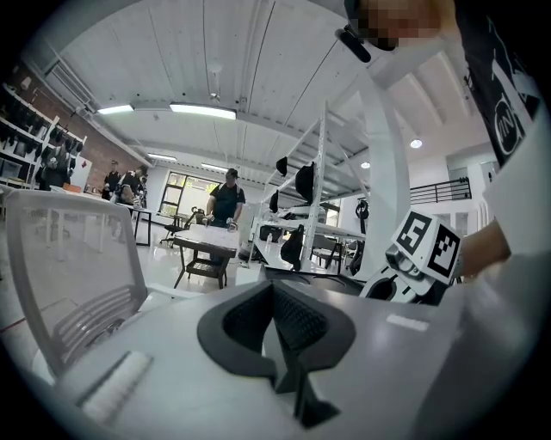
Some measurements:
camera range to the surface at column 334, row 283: 0.30 meters
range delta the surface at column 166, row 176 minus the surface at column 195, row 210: 0.75 meters
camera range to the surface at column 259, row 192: 5.23 meters
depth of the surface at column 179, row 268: 1.85 meters
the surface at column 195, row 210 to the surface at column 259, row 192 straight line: 2.67 meters
